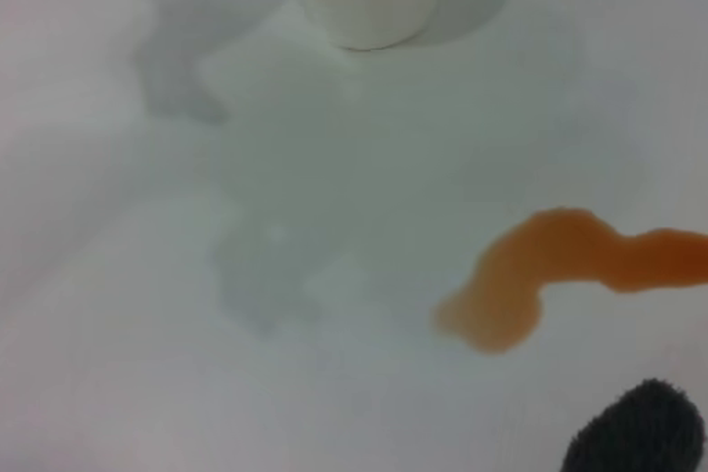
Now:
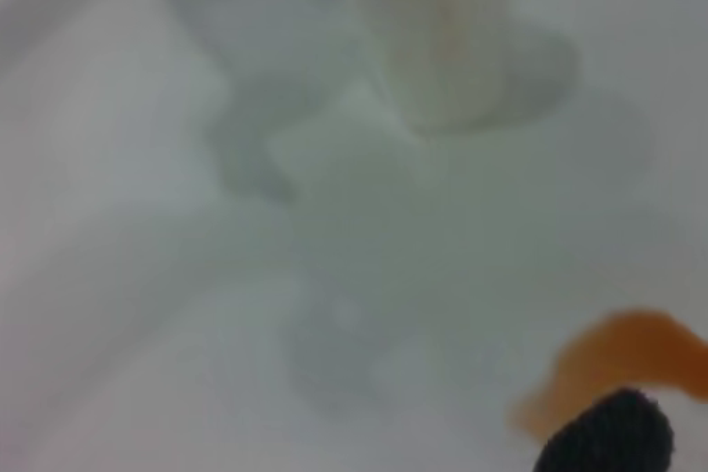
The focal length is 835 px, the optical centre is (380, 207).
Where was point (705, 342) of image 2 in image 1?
[624, 236]
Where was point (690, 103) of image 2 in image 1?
[615, 9]
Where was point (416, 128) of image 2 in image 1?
[343, 45]
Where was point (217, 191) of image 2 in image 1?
[141, 117]
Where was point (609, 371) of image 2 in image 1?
[531, 269]
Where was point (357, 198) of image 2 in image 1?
[284, 117]
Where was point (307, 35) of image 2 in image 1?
out of view
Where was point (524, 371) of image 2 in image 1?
[449, 274]
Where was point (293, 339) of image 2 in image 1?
[220, 257]
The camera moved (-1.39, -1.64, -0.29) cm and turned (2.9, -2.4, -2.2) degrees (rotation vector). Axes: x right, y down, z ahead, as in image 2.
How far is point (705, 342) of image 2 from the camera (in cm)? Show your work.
In image 1: (624, 236)
Lens distortion: small
Without the rotation = (624, 236) rotated by (-2.9, 2.4, 2.2) degrees = (661, 289)
Disparity in y = 289 − 342 = -53 px
Pixels from centre = 289 − 207 = 82 px
Depth = (focal length × move down − pixels from centre × move ahead) / disparity = (835 × (-1.64) − 82 × (-0.29)) / (-53) = (-1369.4 − (-23.78)) / (-53) = -1345.62 / (-53) = 25.4 cm
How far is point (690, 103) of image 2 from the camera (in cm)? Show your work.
In image 1: (615, 9)
Lens distortion: small
Without the rotation = (615, 9) rotated by (-2.9, 2.4, 2.2) degrees = (657, 61)
Disparity in y = 61 − 103 = -42 px
Pixels from centre = 61 − 207 = -146 px
Depth = (focal length × move down − pixels from centre × move ahead) / disparity = (835 × (-1.64) − (-146) × (-0.29)) / (-42) = (-1369.4 − 42.34) / (-42) = -1411.74 / (-42) = 33.6 cm
